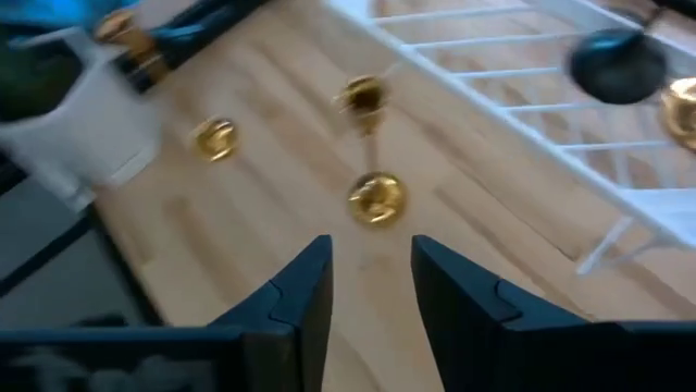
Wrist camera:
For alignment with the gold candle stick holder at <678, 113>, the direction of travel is right.
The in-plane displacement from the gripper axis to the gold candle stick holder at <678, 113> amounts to 22.1 centimeters to the right and 2.2 centimeters up.
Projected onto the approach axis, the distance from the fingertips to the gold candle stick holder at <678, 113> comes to 15.5 centimeters.
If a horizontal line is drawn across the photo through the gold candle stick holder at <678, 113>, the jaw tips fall below it.
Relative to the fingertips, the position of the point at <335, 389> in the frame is lower.
